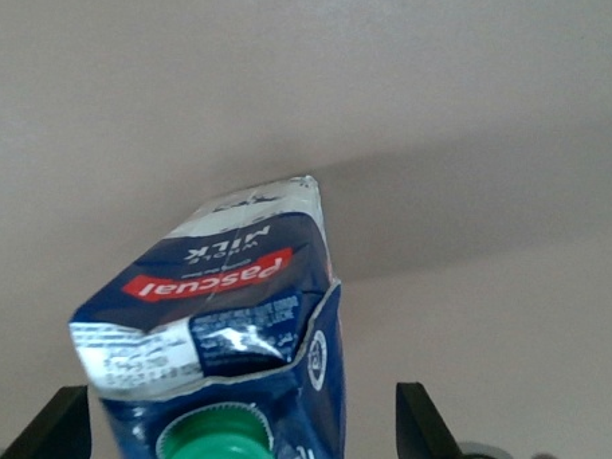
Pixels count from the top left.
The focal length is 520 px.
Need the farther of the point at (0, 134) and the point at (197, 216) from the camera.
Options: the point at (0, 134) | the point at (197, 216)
the point at (0, 134)
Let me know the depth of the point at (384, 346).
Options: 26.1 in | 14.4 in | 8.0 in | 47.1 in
14.4 in
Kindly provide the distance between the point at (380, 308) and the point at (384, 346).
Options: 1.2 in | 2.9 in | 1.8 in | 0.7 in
1.2 in
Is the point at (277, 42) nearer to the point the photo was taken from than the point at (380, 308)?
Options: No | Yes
Yes
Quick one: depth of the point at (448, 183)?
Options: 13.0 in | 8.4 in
13.0 in
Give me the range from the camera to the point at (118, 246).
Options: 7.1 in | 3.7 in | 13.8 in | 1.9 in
13.8 in
